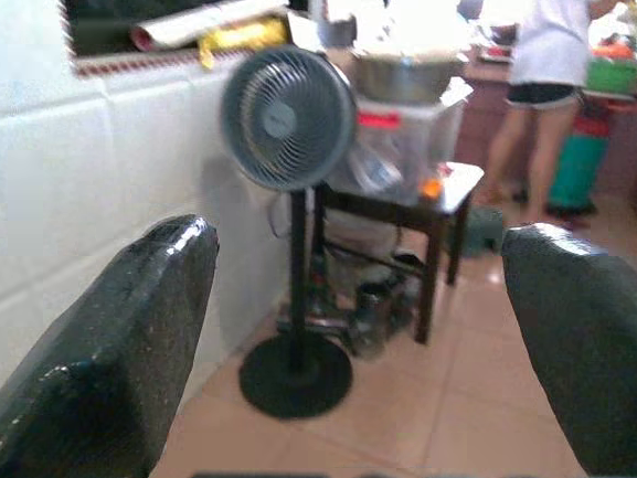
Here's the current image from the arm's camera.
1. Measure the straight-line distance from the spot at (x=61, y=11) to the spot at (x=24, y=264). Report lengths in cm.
34.6cm
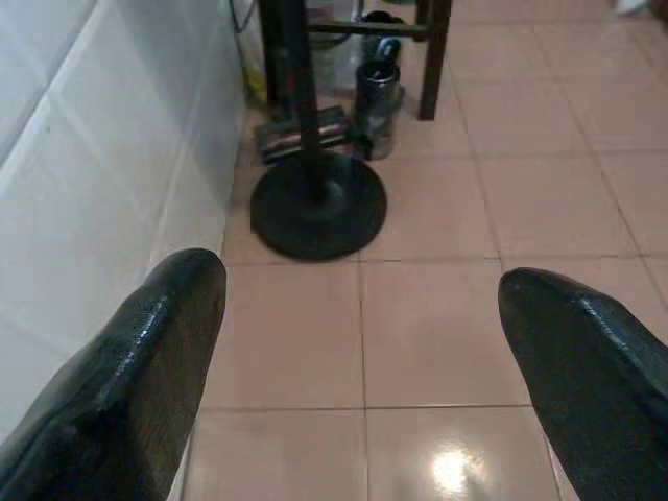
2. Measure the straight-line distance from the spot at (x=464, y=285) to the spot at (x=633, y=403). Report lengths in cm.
77.5cm
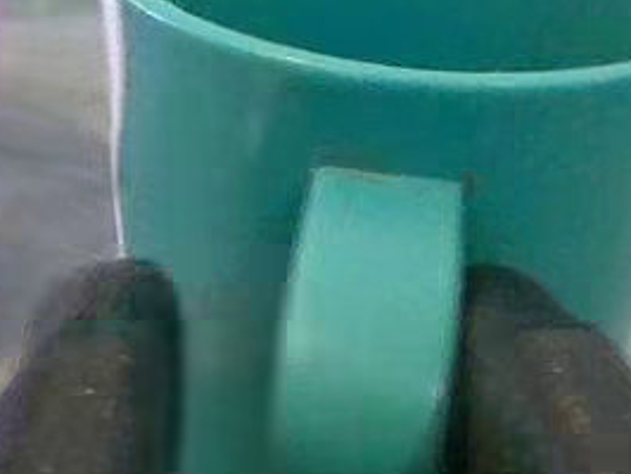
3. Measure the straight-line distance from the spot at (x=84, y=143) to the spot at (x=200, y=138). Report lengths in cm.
17.6cm
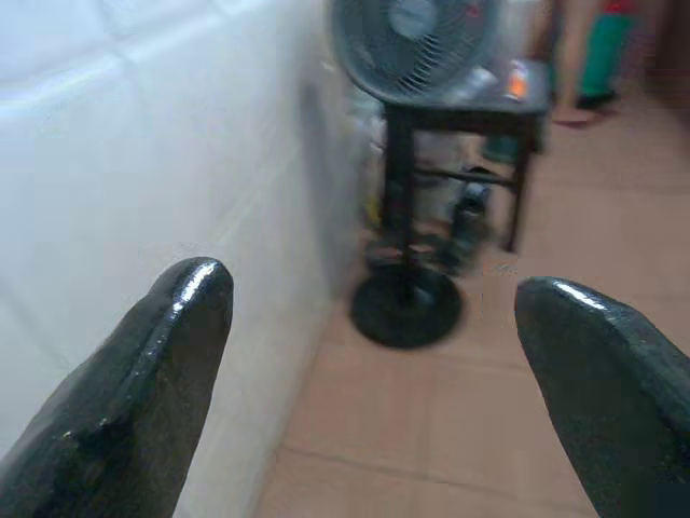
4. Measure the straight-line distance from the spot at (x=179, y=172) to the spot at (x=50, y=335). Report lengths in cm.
20.7cm
